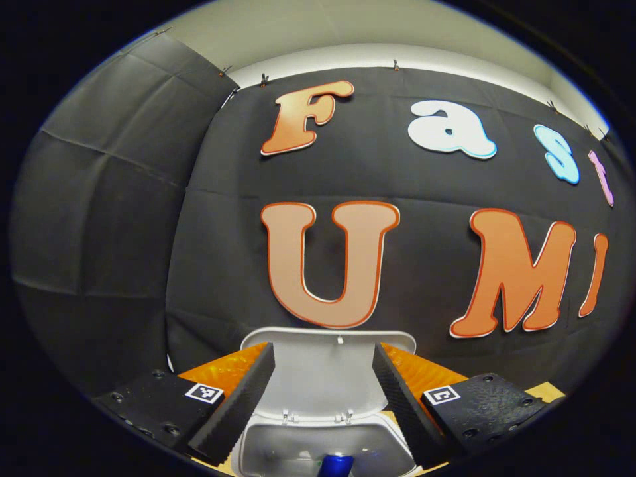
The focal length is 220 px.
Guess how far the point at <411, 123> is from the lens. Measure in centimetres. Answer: About 46.8 centimetres.
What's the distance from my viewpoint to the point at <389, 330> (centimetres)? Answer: About 41.5 centimetres.
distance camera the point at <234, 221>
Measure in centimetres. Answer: About 57.5 centimetres.
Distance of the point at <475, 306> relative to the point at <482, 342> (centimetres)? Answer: About 12.4 centimetres.
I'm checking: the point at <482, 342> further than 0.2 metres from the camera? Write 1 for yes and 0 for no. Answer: 1
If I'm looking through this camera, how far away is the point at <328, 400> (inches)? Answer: About 7.7 inches.
